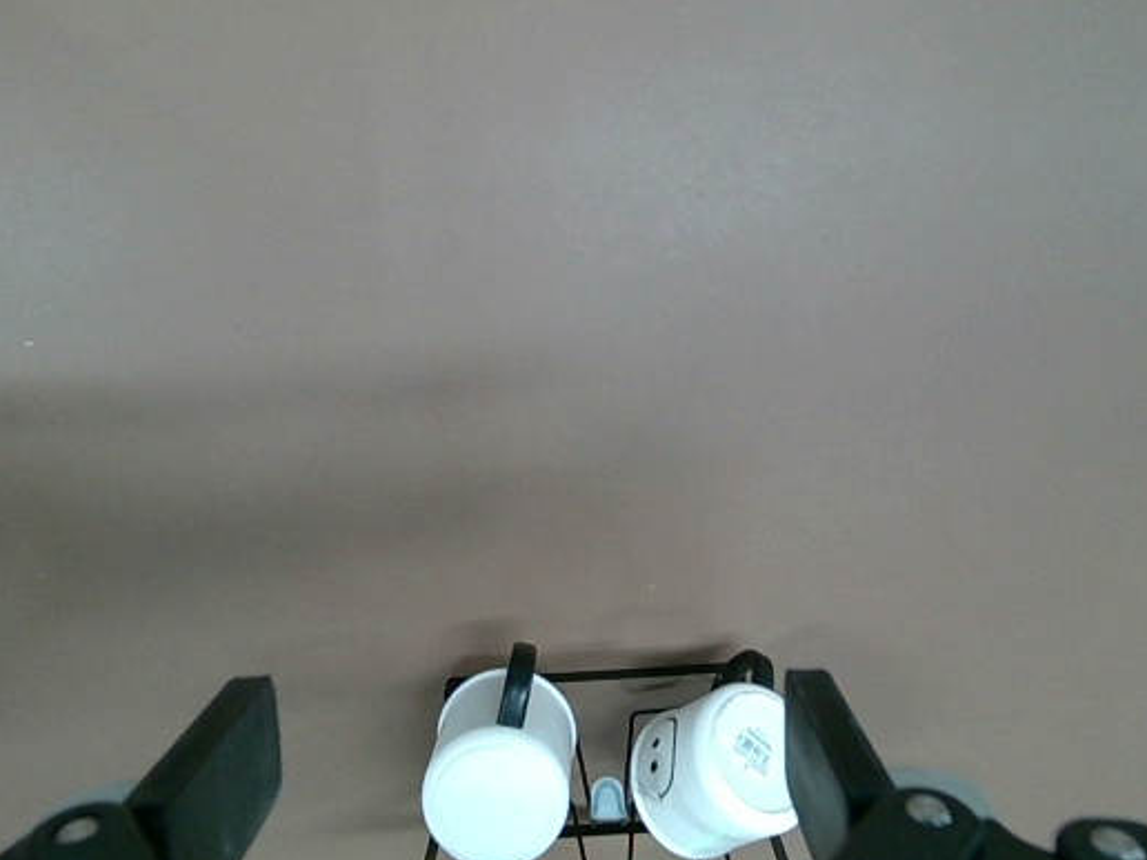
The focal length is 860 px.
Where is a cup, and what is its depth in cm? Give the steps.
Location: (499, 772)
Edge pixels: (434, 748), (571, 764)
Span in the image = sqrt((571 - 434)^2 + (764 - 748)^2) = 138 px
Real span ≈ 8.2 cm
Depth = focal length * real span / span in the image = 860 * 8.2 / 138 = 51.1 cm
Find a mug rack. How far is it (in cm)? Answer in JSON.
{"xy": [572, 681], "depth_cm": 64.8}
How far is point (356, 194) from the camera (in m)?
0.593
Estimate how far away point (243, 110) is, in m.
0.582
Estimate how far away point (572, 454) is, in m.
0.625
